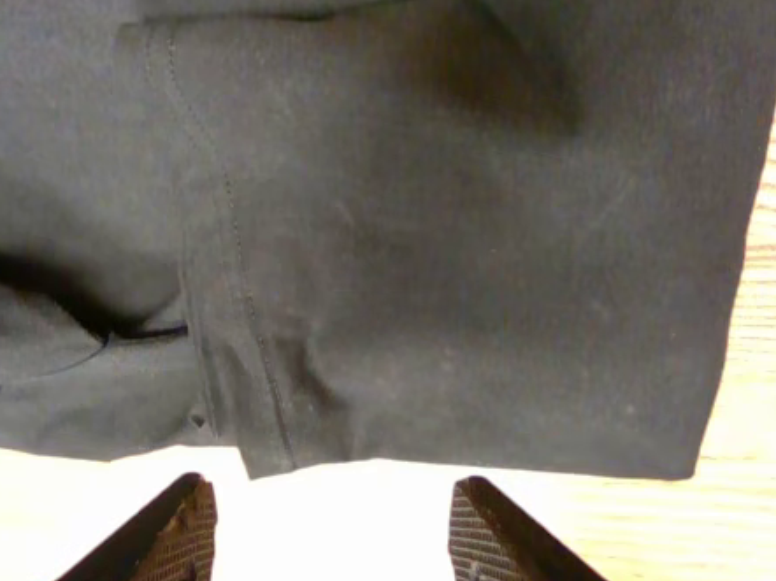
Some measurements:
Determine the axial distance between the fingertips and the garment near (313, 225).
119 mm ahead.
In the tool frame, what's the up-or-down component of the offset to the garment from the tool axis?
Shift 11 mm up to line up.
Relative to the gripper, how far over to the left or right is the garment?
About 7 mm to the left.
